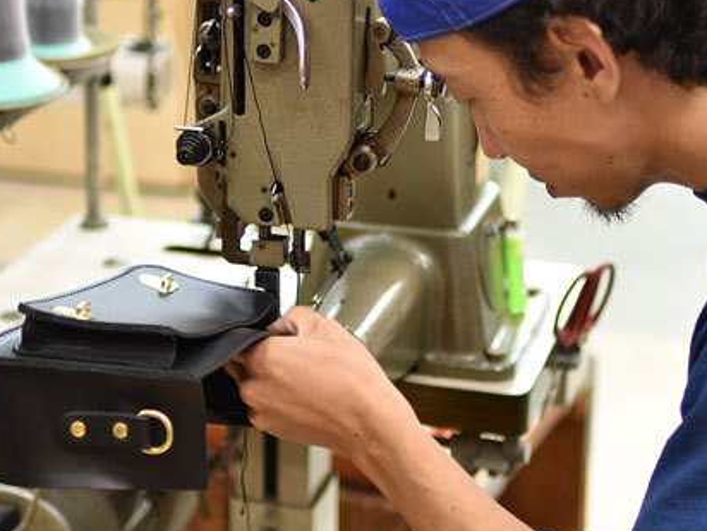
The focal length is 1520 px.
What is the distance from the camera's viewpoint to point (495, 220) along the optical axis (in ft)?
5.16

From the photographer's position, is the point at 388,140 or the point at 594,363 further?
the point at 594,363

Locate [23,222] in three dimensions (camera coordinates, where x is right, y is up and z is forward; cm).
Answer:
(-84, 11, 388)

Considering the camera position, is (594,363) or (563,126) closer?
(563,126)

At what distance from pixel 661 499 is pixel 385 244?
597 millimetres

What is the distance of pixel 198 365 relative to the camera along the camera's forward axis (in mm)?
1182

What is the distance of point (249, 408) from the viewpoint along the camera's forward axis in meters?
1.22

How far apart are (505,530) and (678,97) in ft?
1.06

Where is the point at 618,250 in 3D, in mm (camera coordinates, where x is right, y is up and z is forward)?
(662, 38, 3764)

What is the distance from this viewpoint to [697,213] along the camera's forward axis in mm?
3993

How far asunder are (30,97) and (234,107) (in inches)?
15.7

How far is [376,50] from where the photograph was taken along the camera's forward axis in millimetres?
1279

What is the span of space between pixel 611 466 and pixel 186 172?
5.35 feet

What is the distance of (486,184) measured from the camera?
161 cm

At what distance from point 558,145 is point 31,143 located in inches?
128

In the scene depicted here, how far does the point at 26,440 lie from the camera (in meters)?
1.24

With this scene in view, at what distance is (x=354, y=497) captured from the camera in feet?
6.63

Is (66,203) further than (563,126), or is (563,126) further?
(66,203)

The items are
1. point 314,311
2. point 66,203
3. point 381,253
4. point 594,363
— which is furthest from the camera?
point 66,203

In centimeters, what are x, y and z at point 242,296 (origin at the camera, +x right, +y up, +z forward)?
(-9, -3, 128)

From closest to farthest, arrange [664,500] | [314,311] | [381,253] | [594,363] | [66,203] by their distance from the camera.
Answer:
[664,500] → [314,311] → [381,253] → [594,363] → [66,203]

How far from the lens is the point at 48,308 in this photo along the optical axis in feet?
4.02

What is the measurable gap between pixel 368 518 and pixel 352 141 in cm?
83
